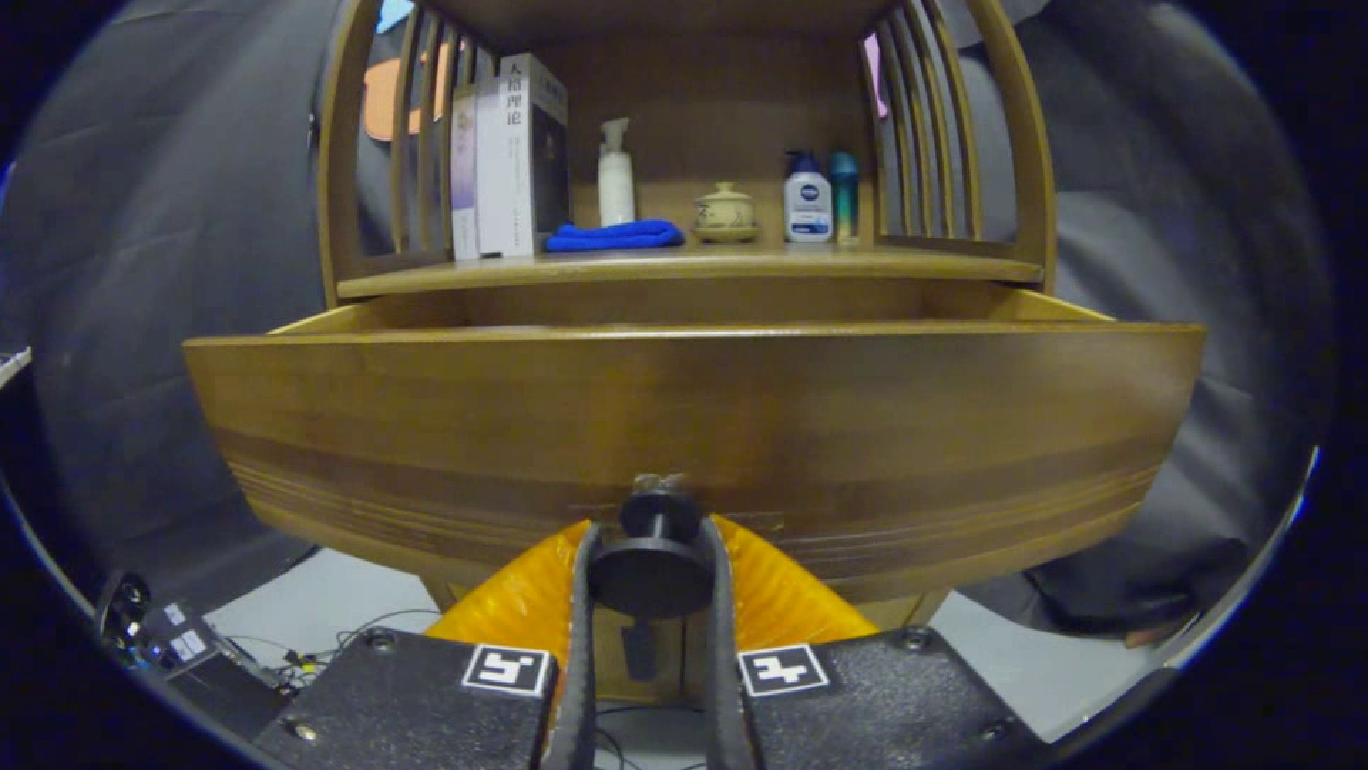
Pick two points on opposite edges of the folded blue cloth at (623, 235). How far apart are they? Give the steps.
Real span: about 14.5 cm
Edges: (545, 240), (683, 232)
Span in pixels = sqrt((683 - 545)^2 + (240 - 232)^2) = 138 px
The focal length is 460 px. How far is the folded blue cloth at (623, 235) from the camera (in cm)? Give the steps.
Distance from the camera = focal length * real span / span in pixels = 460 * 14.5 / 138 = 48.3 cm
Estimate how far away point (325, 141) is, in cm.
24.4
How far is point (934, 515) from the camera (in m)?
0.144
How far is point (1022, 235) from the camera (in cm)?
26.4
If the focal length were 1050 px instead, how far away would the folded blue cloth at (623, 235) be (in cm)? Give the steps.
Distance from the camera = focal length * real span / span in pixels = 1050 * 14.5 / 138 = 110.3 cm
